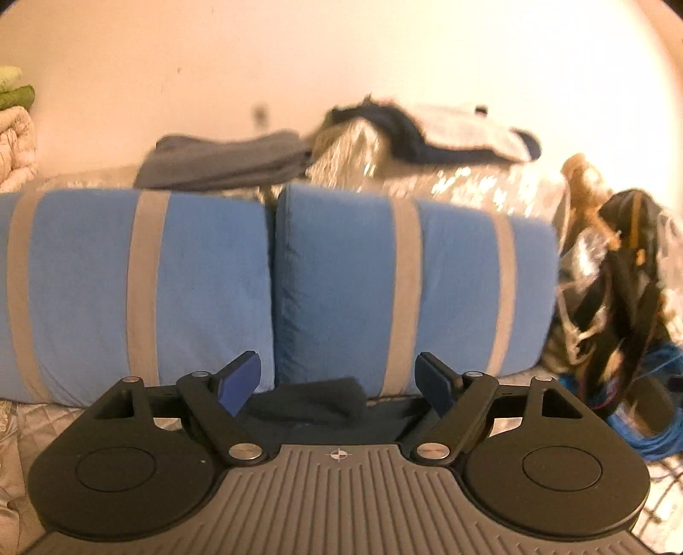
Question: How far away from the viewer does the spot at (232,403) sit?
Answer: 101 millimetres.

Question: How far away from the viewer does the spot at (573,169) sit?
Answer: 716 millimetres.

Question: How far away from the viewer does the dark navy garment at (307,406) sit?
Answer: 402 millimetres.

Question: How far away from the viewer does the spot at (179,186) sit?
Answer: 425 millimetres.

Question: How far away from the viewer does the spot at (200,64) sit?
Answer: 498 millimetres.

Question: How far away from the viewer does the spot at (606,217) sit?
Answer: 718 millimetres.

